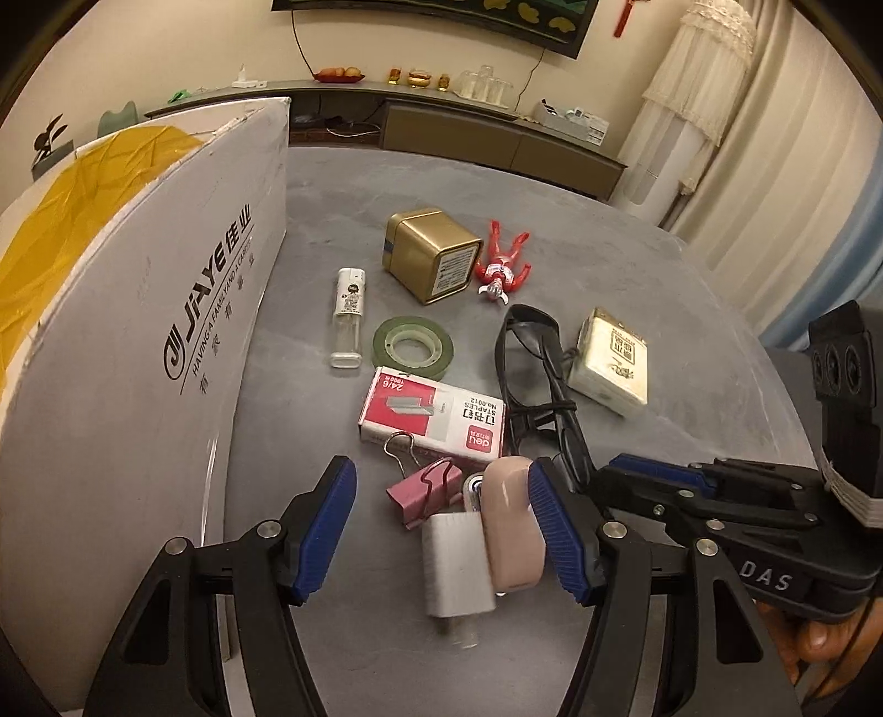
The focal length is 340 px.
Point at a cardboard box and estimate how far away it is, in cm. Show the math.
Location: (452, 422)
Edge pixels: (365, 401), (502, 438)
Span in the image = √((502 - 365)² + (438 - 401)²) = 142 px
Actual span ≈ 7.0 cm
Distance from the camera = focal length · actual span / span in the image = 340 · 7.0 / 142 = 16.8 cm
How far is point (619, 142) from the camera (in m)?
1.437
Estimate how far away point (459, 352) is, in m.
0.215
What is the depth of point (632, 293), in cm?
32.9
